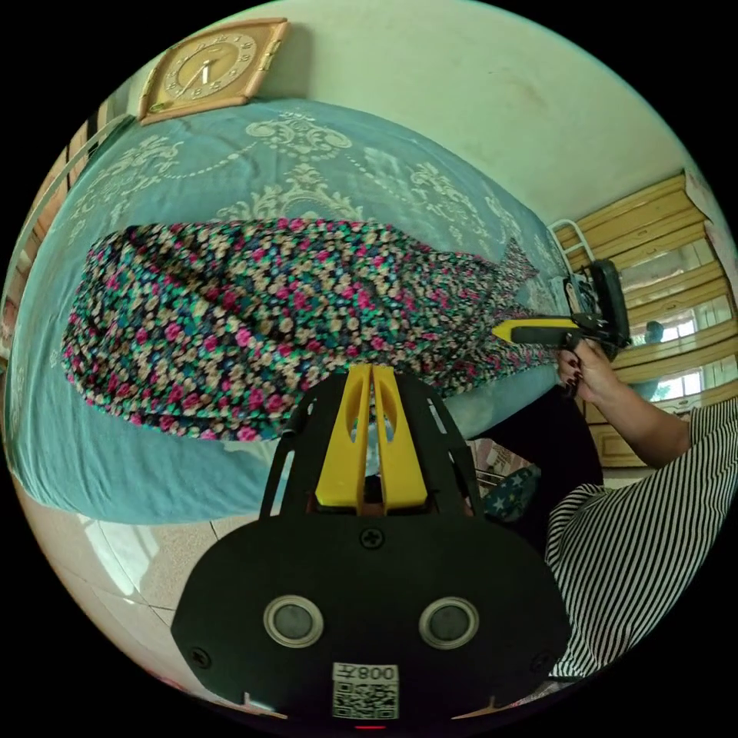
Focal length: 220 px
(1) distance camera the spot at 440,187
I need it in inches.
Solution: 18.4
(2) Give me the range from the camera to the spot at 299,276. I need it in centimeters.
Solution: 26.8
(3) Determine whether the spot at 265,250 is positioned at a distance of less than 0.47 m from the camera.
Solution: Yes
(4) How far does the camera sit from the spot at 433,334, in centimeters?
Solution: 34.8
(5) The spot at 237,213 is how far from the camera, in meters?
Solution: 0.253
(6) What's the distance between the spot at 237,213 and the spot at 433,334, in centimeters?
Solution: 39.2
